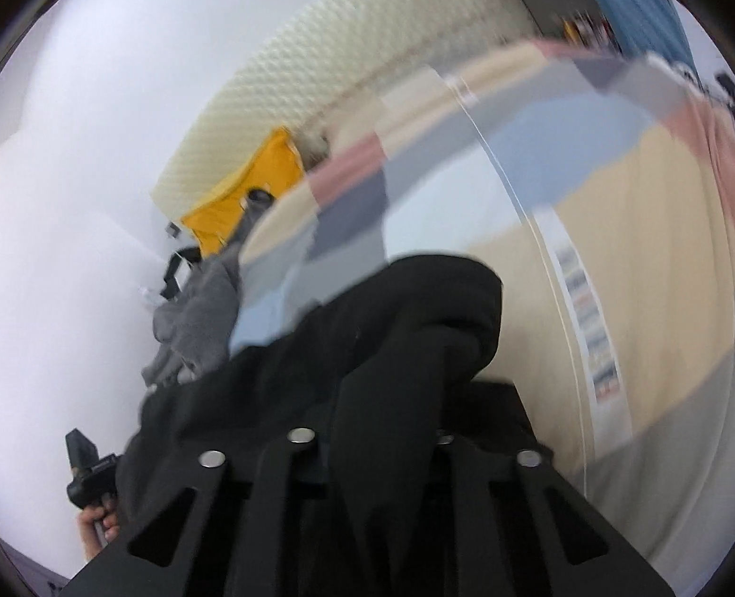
Does pixel (x=266, y=238) lie beyond 40 in of the camera? True or false?
Answer:
false
For the log: distance between pixel (x=608, y=291) and pixel (x=362, y=230)?
Answer:
14.1 in
Which is closest to the camera between pixel (x=524, y=115) and pixel (x=362, y=230)?
Answer:
pixel (x=524, y=115)
